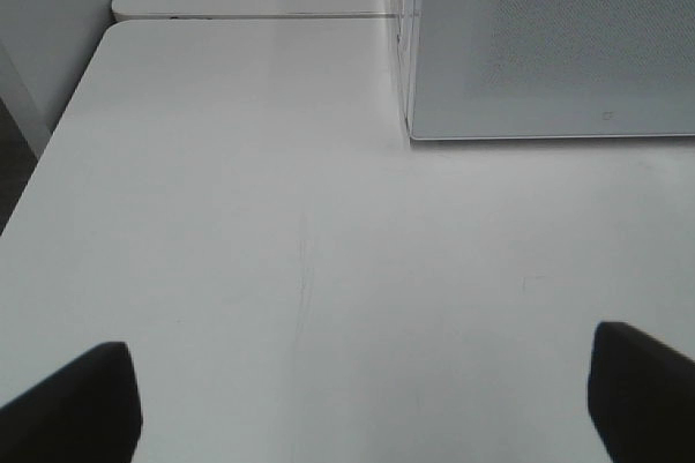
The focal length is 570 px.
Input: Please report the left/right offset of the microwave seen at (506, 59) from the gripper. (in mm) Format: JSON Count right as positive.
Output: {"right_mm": 124}
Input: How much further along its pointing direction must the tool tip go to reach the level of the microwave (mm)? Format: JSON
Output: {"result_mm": 405}
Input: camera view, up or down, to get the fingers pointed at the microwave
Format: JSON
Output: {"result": "up"}
